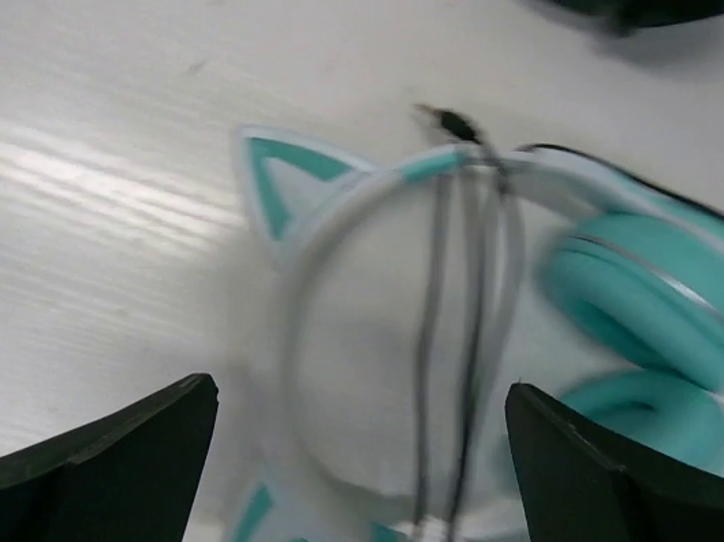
**How far am I from the headphones at (660, 277), measured at the fingertips?
[A] 4.6 inches
[B] 2.4 inches**
A

**Distance between end-effector fingertips and the cat ear at (290, 171)?
[A] 4.0 inches
[B] 2.7 inches
[C] 5.8 inches
[D] 8.4 inches**
A

**The round teal ear cushion at (657, 410), left or right of the fingertips, and how much?
[A] right: 4.5 inches
[B] left: 4.5 inches**
A

**How far forward of the tool tip is the round teal ear cushion at (657, 410), along the tool axis?
[A] 1.1 inches
[B] 0.5 inches
[C] 0.3 inches
[D] 2.1 inches**
A

